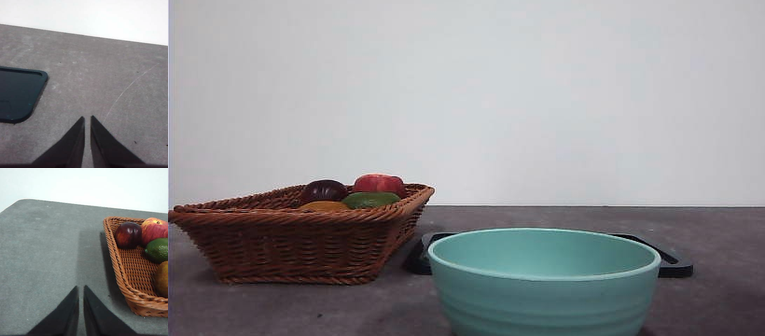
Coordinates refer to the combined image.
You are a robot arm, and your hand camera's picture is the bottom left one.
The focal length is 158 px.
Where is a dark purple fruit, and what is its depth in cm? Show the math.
Location: (128, 235)
Opposite edges: (128, 221), (128, 248)
Size in pixels = 248 - 221 = 27 px
True size ≈ 6.4 cm
Distance = focal length · true size / size in pixels = 158 · 6.4 / 27 = 37.5 cm
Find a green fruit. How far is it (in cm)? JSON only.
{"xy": [165, 249], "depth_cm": 32.4}
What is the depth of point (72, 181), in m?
0.661
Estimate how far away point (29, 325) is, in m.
0.217
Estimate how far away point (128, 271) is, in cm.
31.9
